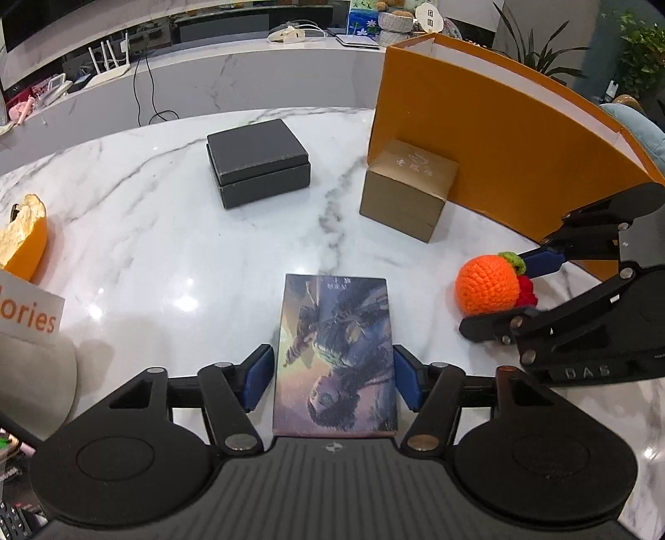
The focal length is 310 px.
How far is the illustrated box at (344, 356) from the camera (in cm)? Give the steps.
Real size ≈ 5.3 cm
Opposite edges: (278, 354), (393, 359)
Size in pixels = √((393 - 278)² + (359 - 354)²) = 115 px
Distance from the camera = focal length × real size / size in pixels = 310 × 5.3 / 115 = 14.3 cm
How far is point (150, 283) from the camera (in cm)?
18.3
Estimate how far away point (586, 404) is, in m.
0.150
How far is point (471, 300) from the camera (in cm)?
16.9
